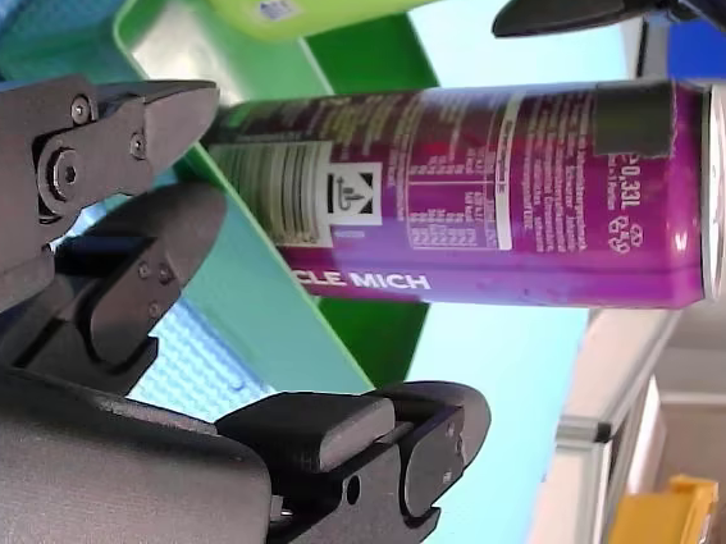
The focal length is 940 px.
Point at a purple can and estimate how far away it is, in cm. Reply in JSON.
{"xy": [576, 195], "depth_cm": 18.0}
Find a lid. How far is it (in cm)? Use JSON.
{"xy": [713, 147], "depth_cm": 17.5}
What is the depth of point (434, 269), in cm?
20.2
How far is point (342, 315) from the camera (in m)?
0.293
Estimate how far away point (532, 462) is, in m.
0.490
